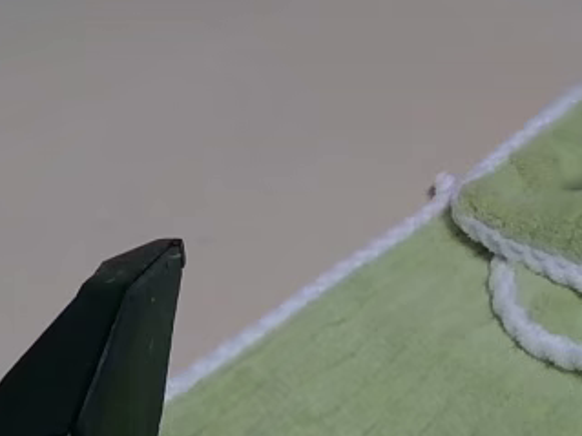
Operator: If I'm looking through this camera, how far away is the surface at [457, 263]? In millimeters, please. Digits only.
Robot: 292
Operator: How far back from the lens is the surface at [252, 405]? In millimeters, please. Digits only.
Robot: 249
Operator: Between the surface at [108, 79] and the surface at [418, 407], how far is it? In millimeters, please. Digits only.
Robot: 313
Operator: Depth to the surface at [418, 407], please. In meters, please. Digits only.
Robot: 0.242
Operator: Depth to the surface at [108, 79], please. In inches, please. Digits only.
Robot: 18.2
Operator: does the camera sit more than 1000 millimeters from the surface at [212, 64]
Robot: No
